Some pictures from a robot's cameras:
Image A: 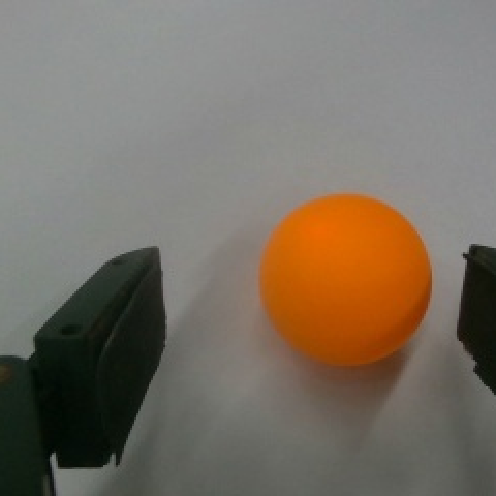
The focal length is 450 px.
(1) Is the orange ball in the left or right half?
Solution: right
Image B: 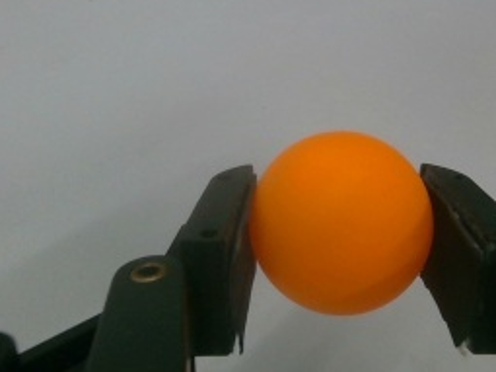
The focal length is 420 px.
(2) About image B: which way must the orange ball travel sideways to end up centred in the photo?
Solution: left
